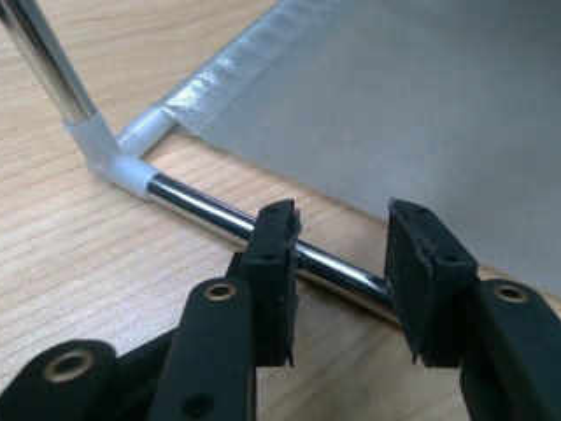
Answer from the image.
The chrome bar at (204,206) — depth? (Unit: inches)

4.8

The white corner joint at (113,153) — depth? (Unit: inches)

5.3

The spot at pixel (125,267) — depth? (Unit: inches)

4.8

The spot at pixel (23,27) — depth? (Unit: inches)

3.2

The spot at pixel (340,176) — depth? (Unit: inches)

5.5

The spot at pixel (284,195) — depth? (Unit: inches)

5.3

